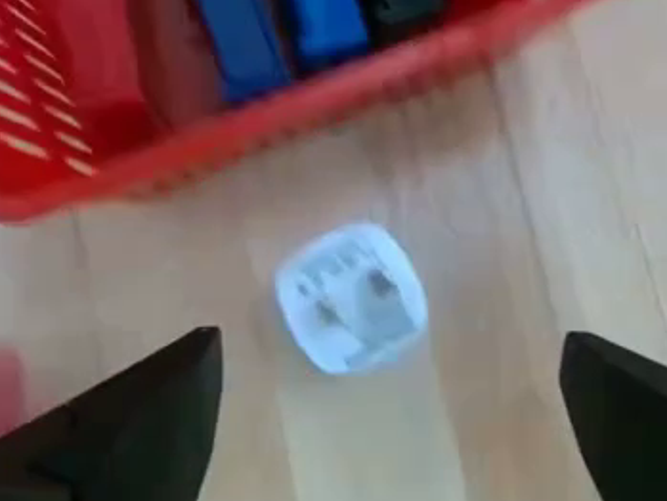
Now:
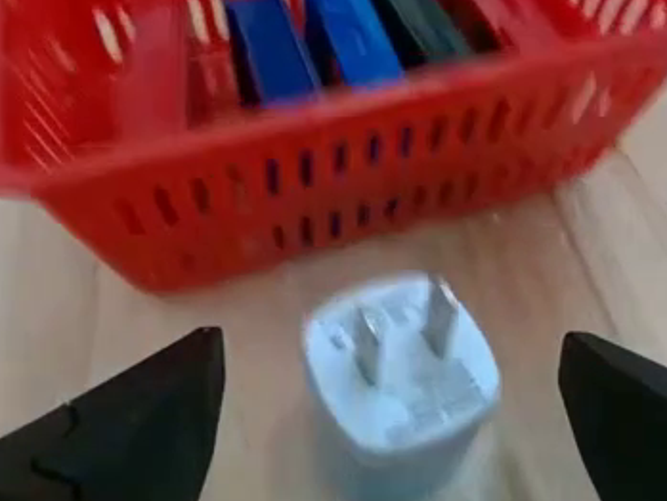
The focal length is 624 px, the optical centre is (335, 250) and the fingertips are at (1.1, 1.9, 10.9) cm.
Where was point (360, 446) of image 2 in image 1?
[324, 370]
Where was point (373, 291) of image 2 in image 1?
[331, 240]
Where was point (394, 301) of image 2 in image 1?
[348, 250]
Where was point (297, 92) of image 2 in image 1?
[256, 51]
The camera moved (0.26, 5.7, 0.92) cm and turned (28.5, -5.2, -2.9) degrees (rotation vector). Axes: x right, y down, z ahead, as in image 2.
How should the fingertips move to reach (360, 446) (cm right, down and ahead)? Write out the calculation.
Same point in image 1: (324, 370)
Lens distortion: small
Corrected for the turn = (324, 370) rotated by (-28.5, 5.2, 2.9) degrees = (370, 764)
Disparity in y = 764 − 446 = 318 px
Pixels from centre = 764 − 250 = 514 px
Depth = (focal length × move down − pixels from centre × move ahead) / disparity = (624 × 5.7 − 514 × 0.92) / 318 = (3556.8 − 472.88) / 318 = 3083.92 / 318 = 9.7 cm
Right of the camera = (x − centre x) × depth / focal length = (360 − 335) × 9.7 / 624 = 0.4 cm
Down from the camera = (y − centre y) × depth / focal length = (446 − 250) × 9.7 / 624 = 3.0 cm
From the fingertips = (right, down, depth) − fingertips = (0.4, 3.0, 9.7) − (1.1, 1.9, 10.9) = (-0.7, 1.1, -1.2) cm
Between the fingers? yes
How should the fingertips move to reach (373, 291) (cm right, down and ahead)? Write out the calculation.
Same point in image 1: (331, 240)
Lens distortion: small
Corrected for the turn = (331, 240) rotated by (-28.5, 5.2, 2.9) degrees = (384, 578)
Disparity in y = 578 − 291 = 287 px
Pixels from centre = 578 − 250 = 328 px
Depth = (focal length × move down − pixels from centre × move ahead) / disparity = (624 × 5.7 − 328 × 0.92) / 287 = (3556.8 − 301.76) / 287 = 3255.04 / 287 = 11.3 cm
Right of the camera = (x − centre x) × depth / focal length = (373 − 335) × 11.3 / 624 = 0.7 cm
Down from the camera = (y − centre y) × depth / focal length = (291 − 250) × 11.3 / 624 = 0.7 cm
From the fingertips = (right, down, depth) − fingertips = (0.7, 0.7, 11.3) − (1.1, 1.9, 10.9) = (-0.4, -1.2, 0.4) cm
Between the fingers? maybe
